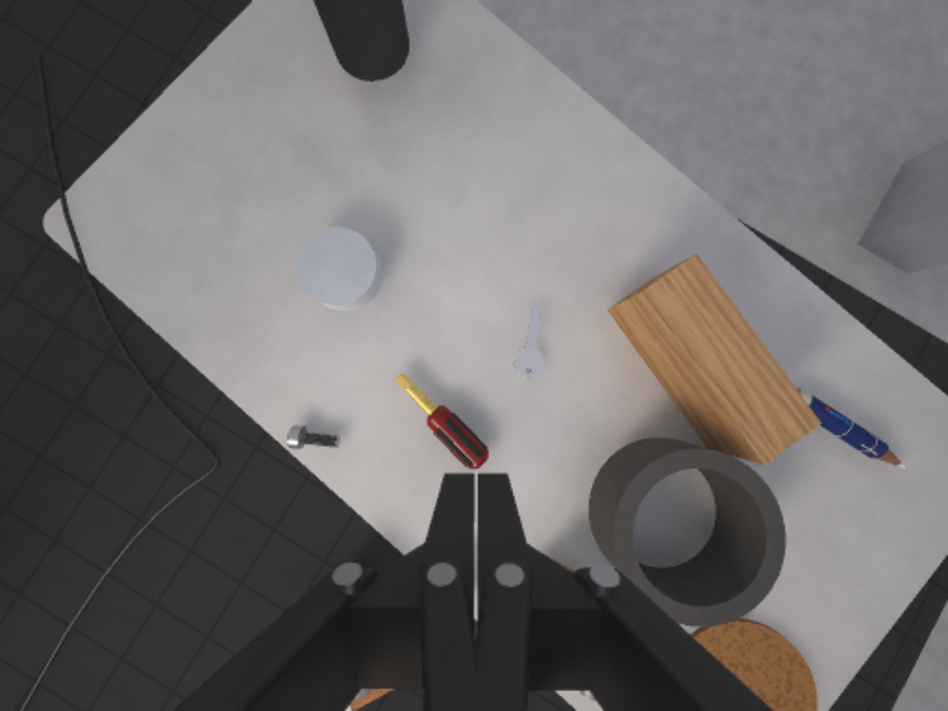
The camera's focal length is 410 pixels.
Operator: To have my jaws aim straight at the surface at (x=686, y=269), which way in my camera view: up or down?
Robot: up
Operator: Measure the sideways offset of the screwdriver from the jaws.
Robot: left: 0.018 meters
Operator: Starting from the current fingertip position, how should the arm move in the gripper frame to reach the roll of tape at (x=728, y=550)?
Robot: right: 0.158 meters; down: 0.130 meters; forward: 0.126 meters
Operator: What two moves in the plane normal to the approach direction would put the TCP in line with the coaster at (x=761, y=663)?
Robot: right: 0.188 meters; down: 0.210 meters
